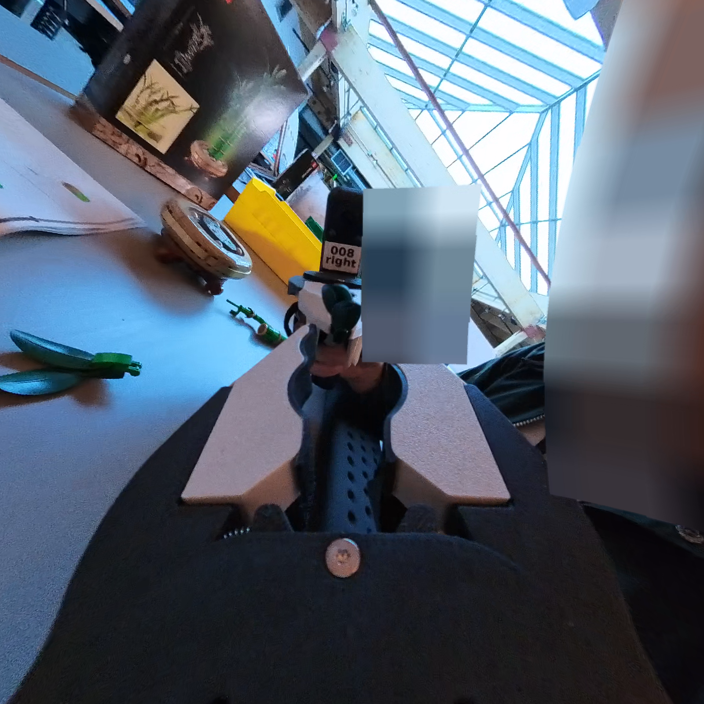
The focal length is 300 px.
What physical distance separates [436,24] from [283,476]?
7151 mm

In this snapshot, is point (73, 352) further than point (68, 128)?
No

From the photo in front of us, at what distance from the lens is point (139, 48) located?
343 mm

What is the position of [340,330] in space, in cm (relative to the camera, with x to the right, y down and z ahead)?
(-0.6, -1.3, 17.0)

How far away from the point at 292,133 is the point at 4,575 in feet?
5.37

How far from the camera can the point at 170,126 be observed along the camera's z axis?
1.341 ft

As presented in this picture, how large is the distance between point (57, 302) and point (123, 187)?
0.25 metres

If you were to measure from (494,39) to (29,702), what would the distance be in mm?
6887

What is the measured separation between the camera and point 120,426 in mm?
159

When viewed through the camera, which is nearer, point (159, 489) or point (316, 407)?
point (159, 489)

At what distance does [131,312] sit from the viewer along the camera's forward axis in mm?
221

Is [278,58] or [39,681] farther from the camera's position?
[278,58]

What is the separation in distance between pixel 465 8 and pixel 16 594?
679.6 cm

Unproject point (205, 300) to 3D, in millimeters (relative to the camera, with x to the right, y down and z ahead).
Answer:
(-160, -57, 322)

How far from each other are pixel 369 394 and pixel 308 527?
0.656 feet

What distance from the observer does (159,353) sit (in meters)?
0.21

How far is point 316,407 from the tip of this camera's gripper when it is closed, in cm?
22.8

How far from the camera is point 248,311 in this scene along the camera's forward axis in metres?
0.36

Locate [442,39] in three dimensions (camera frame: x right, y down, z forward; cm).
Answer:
(149.3, -517.0, 487.9)

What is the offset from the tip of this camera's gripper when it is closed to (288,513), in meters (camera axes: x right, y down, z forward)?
(-0.043, 0.126, 0.052)

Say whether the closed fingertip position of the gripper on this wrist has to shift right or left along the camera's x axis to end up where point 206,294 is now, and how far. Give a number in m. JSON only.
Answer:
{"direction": "left", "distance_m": 0.163}

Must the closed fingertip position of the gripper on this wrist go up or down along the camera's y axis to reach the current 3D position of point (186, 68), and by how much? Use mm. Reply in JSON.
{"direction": "up", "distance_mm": 344}

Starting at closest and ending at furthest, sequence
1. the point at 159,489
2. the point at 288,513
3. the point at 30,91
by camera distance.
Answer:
the point at 159,489 → the point at 288,513 → the point at 30,91

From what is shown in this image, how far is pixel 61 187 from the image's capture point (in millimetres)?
253

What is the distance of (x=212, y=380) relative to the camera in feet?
0.80

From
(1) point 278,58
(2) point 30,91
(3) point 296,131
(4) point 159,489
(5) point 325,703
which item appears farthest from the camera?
(3) point 296,131

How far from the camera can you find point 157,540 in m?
0.06
